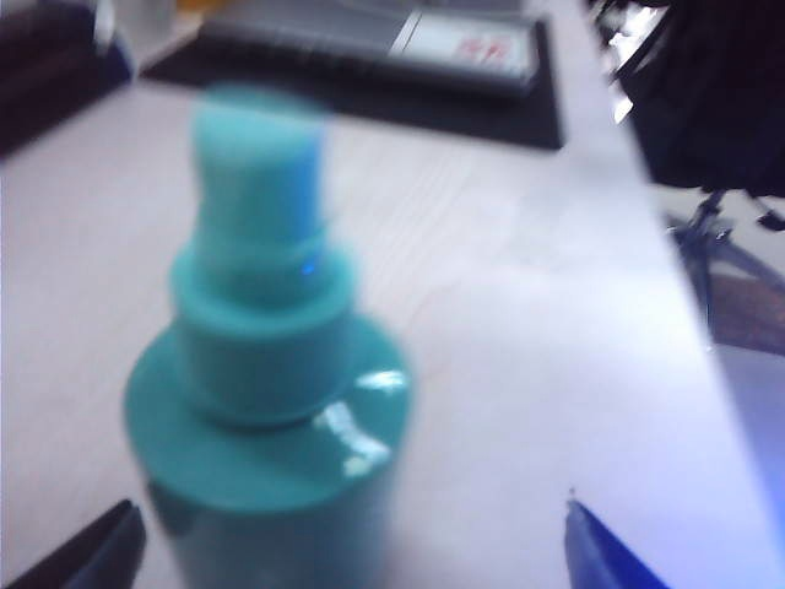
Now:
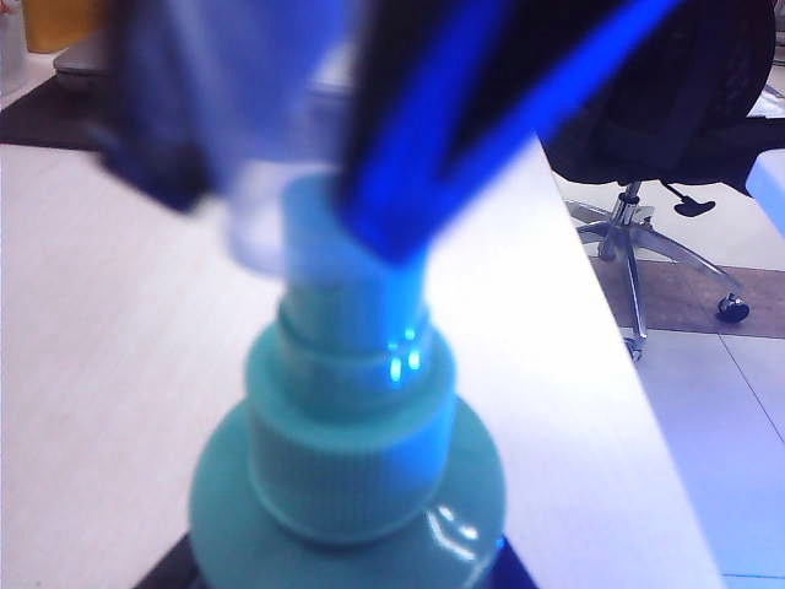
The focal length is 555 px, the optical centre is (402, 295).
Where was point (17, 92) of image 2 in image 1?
[165, 44]
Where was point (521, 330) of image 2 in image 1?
[596, 279]
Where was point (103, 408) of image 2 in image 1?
hidden
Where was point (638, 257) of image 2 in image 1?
[713, 270]
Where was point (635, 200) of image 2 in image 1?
[717, 210]
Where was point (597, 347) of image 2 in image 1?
[665, 301]
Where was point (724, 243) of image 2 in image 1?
out of view
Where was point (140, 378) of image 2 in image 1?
hidden
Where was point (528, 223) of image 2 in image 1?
[610, 194]
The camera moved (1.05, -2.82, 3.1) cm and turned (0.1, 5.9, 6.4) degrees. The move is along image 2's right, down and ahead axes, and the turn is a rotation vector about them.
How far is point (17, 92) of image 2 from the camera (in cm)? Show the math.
Match in image 1: (165, 44)
Lens distortion: small
With the camera's turn undone = (165, 44) rotated by (-0.1, -5.9, -6.4) degrees = (66, 64)
Shift in x = 66 − 17 = 49 px
Pixels from centre = 66 − 402 = -336 px
Depth = (focal length × move right − pixels from centre × move ahead) / shift = (555 × 1.05 − (-336) × 3.1) / 49 = (582.75 − (-1041.6)) / 49 = 1624.35 / 49 = 33.1 cm
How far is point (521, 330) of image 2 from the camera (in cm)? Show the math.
Match in image 1: (596, 279)
Lens distortion: small
With the camera's turn undone = (596, 279) rotated by (-0.1, -5.9, -6.4) degrees = (531, 263)
Shift in y = 263 − 330 = -67 px
Pixels from centre = 263 − 295 = -32 px
Depth = (focal length × move down − pixels from centre × move ahead) / shift = (555 × (-2.82) − (-32) × 3.1) / (-67) = (-1565.1 − (-99.2)) / (-67) = -1465.9 / (-67) = 21.9 cm
